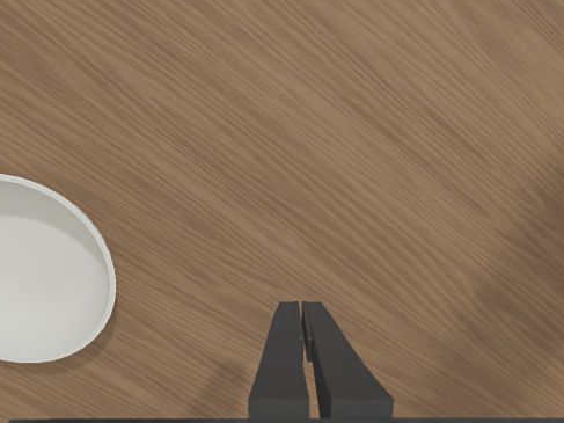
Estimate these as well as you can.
The bowl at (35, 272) sideways from the fingers: how far in inches? Left by 5.6 inches.
So is the point at (424, 235) left of the fingers, or right of them? Right.
With respect to the gripper, is the point at (160, 308) located on the left or on the right? Left.
How much should the claw move across and up or down to aim at the point at (381, 128) in inches? Right by 1.8 inches, up by 2.5 inches.
Measure how far the point at (424, 235) sits above or below the gripper's centerline in the wrist view. Use inches. Up by 0.2 inches.
